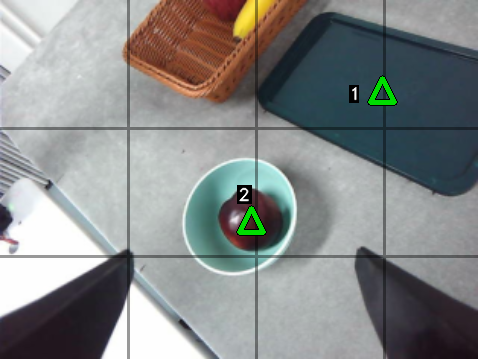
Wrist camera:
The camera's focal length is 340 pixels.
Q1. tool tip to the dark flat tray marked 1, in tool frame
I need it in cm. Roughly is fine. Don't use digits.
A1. Sixteen centimetres right / three centimetres up / twenty-nine centimetres forward

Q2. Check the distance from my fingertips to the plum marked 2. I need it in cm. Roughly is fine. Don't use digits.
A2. Twenty centimetres

